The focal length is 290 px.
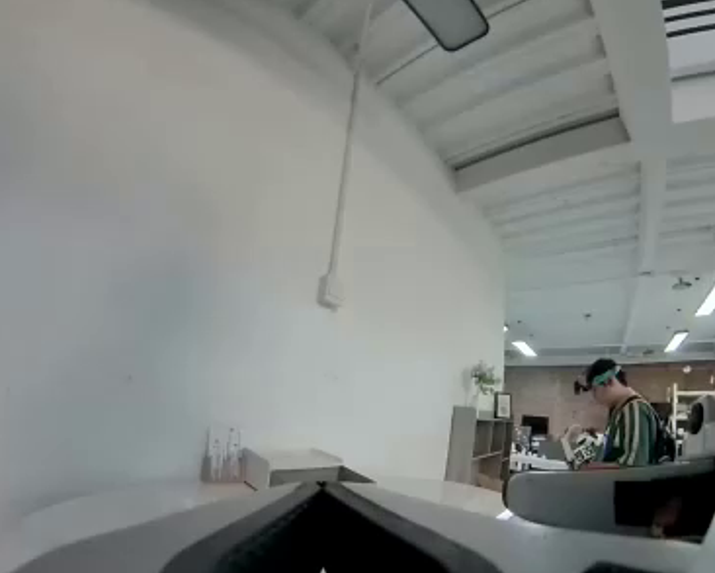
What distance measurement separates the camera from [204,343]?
2.087ft

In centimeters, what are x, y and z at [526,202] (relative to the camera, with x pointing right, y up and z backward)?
(134.1, 69.7, -225.2)

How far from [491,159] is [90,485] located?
2.49 meters

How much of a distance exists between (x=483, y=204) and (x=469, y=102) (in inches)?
36.17

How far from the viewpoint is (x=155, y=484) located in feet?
1.49

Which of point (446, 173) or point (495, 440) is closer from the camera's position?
point (495, 440)

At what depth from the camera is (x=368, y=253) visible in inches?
45.56

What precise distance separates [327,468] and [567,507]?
677mm

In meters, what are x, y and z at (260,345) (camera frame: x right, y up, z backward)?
(-0.258, -0.153, -0.749)

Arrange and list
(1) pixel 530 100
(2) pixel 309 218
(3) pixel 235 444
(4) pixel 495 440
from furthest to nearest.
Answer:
(4) pixel 495 440 → (1) pixel 530 100 → (2) pixel 309 218 → (3) pixel 235 444

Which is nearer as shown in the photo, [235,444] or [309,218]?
[235,444]

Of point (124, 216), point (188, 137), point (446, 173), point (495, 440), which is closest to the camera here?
point (124, 216)

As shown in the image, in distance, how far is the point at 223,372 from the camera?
656 millimetres

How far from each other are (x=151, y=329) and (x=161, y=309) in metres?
0.05

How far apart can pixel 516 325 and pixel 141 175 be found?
4876 millimetres

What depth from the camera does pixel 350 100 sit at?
129.1 cm

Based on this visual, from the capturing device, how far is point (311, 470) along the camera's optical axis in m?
0.63

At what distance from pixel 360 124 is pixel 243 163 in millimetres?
702

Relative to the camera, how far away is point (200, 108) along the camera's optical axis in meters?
0.74

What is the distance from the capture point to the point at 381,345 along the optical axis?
1.13m

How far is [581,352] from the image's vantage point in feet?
15.61

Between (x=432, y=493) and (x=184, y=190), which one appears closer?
(x=184, y=190)

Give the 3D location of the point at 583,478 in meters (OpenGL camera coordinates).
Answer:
(0.134, -0.102, -0.128)
